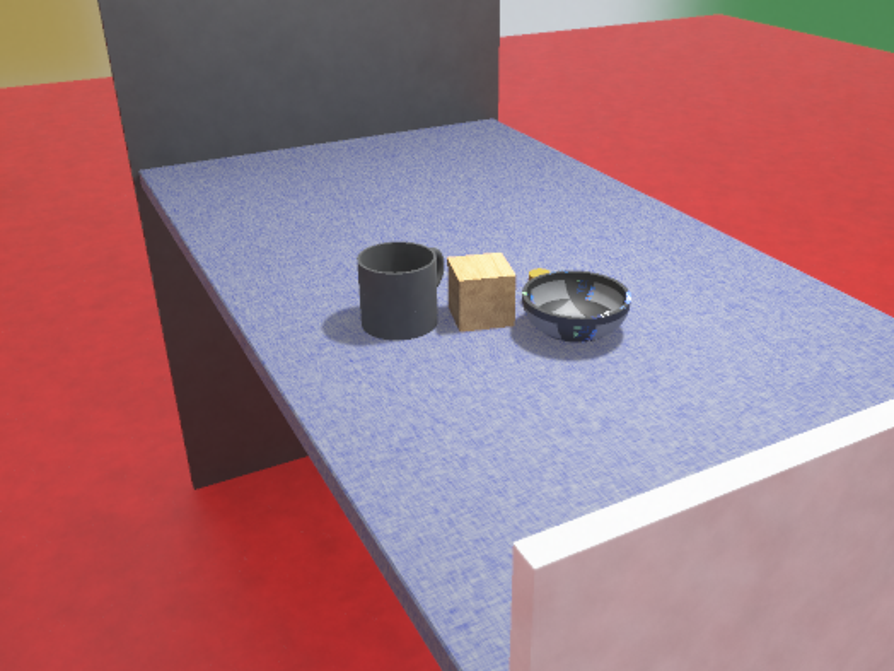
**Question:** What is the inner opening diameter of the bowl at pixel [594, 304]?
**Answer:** About 10.9 cm

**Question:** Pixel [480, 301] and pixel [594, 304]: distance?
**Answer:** About 13.7 cm

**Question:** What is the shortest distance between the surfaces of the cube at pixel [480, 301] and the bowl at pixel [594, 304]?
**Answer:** About 0.7 cm

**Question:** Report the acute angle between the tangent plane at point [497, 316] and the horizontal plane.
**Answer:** About 90°

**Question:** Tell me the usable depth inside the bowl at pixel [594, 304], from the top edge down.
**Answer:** About 4.1 cm

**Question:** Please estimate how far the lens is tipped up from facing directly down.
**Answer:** About 61°

